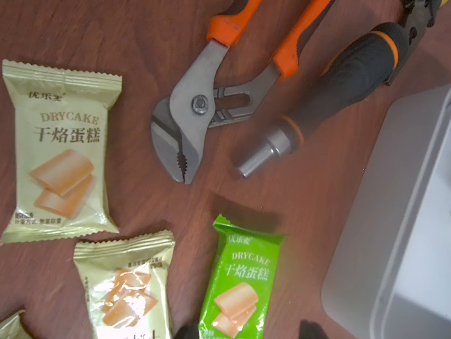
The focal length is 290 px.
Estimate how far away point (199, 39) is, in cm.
18.7
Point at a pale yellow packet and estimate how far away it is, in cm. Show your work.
Pixel: (62, 101)
Endpoints: (60, 238), (61, 70)
Apparent size = √((61 − 60)² + (238 − 70)²) = 168 px
Physical size ≈ 8.4 cm
Distance = focal length × physical size / apparent size = 290 × 8.4 / 168 = 14.5 cm
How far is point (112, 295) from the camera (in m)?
0.157
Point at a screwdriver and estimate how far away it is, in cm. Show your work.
Pixel: (364, 65)
Endpoints: (260, 141), (407, 36)
Apparent size = √((407 − 260)² + (141 − 36)²) = 181 px
Physical size ≈ 13.1 cm
Distance = focal length × physical size / apparent size = 290 × 13.1 / 181 = 21.0 cm
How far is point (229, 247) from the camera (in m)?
0.177
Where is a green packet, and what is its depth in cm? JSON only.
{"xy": [236, 303], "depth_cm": 18.1}
